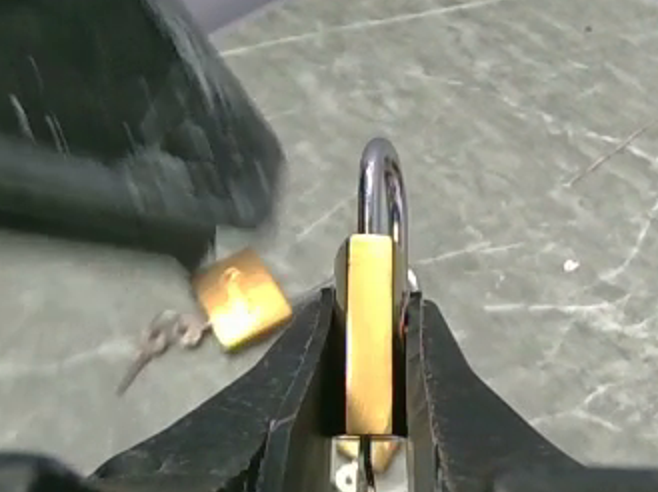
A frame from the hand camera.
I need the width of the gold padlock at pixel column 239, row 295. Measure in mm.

Roughly 45 millimetres

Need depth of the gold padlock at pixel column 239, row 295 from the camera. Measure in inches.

Roughly 18.9 inches

